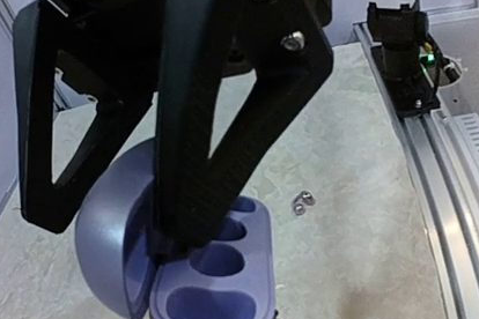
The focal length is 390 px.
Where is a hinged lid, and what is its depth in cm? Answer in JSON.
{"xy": [108, 239], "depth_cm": 7.5}
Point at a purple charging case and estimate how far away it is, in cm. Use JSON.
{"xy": [209, 314], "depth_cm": 8.0}
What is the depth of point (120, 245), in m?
0.07
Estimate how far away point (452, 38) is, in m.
0.62
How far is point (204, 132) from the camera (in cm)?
8.5
